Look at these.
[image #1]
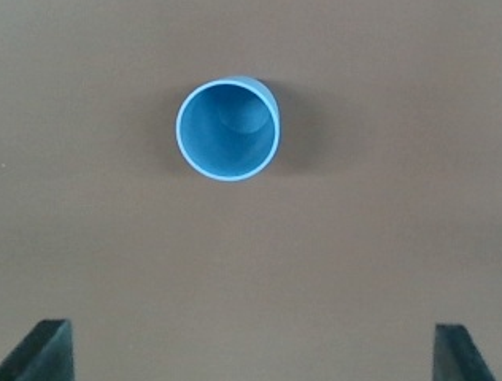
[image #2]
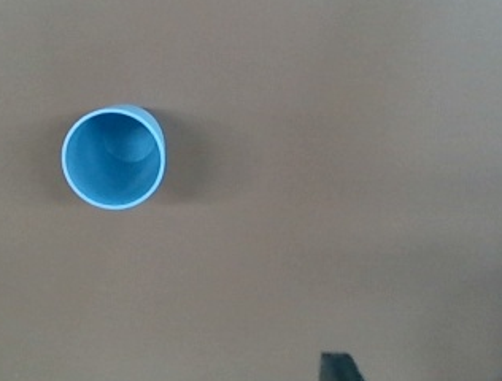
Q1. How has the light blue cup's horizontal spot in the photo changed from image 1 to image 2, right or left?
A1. left

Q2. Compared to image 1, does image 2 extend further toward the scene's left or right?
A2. right

